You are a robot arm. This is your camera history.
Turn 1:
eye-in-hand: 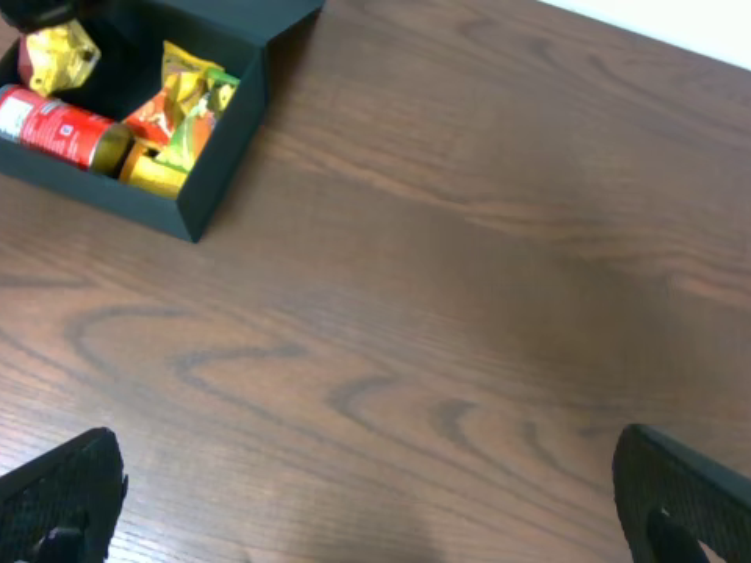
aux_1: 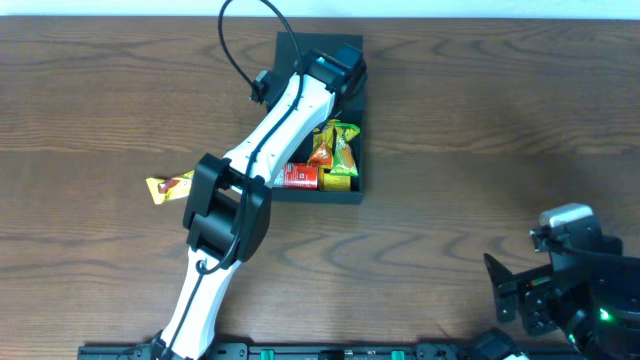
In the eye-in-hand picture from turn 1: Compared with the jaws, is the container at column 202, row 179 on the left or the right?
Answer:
left
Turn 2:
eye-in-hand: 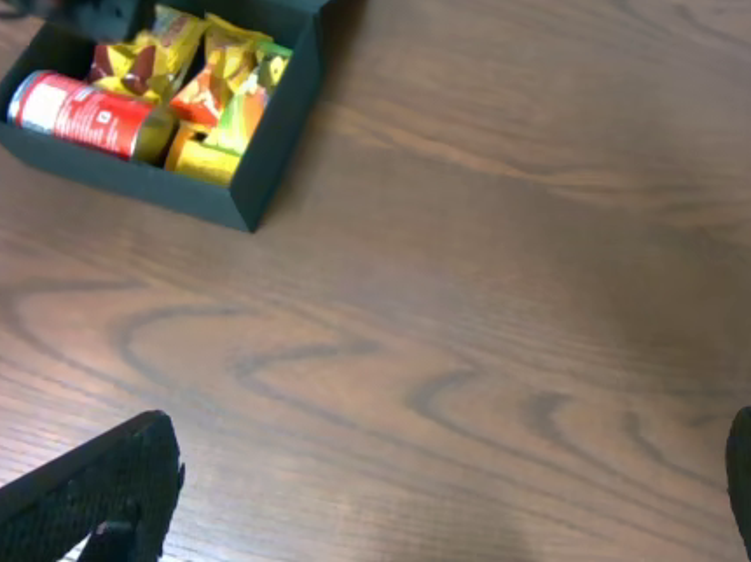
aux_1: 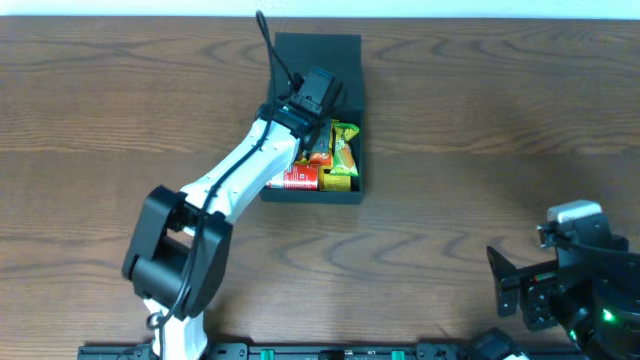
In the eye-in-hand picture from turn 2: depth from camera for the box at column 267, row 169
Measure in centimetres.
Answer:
46.9cm
